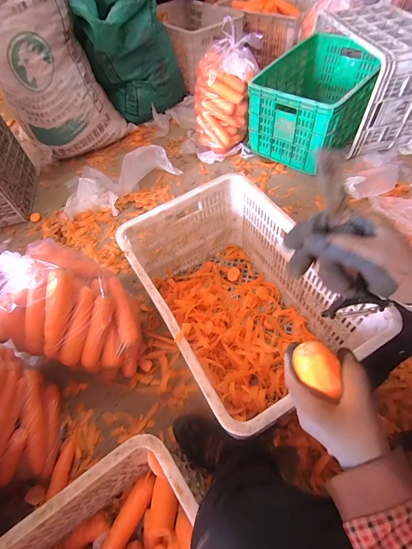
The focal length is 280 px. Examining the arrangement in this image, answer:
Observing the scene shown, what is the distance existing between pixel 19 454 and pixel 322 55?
168.9 cm

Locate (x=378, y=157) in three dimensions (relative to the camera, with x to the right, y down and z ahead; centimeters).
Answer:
(68.4, -46.1, 114.6)

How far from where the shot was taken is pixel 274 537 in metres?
0.25

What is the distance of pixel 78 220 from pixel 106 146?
0.47m

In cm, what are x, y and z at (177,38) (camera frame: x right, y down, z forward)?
(-13.2, -109.2, 136.5)

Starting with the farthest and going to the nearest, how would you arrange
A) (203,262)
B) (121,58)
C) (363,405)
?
(121,58)
(203,262)
(363,405)

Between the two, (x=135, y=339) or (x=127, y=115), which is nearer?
(x=135, y=339)

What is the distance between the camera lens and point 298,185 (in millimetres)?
1087

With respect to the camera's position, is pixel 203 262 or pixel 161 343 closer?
pixel 161 343

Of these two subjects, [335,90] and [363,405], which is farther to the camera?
[335,90]

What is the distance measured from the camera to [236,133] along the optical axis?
117.4 cm

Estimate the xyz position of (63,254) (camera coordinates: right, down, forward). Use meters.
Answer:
(-0.336, -0.045, 0.663)

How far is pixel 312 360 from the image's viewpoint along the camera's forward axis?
293 mm

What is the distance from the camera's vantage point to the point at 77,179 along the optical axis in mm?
1064

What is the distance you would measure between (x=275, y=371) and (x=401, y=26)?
1253 millimetres

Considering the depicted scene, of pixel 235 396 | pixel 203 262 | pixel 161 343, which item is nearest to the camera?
pixel 235 396

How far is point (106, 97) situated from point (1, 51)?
39.4 centimetres

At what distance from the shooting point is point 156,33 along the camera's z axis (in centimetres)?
118.0

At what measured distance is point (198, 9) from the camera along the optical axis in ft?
5.26

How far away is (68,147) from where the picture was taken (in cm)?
122.3

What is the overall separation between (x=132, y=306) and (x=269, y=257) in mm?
395

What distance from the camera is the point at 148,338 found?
780mm

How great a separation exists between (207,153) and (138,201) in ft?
1.14
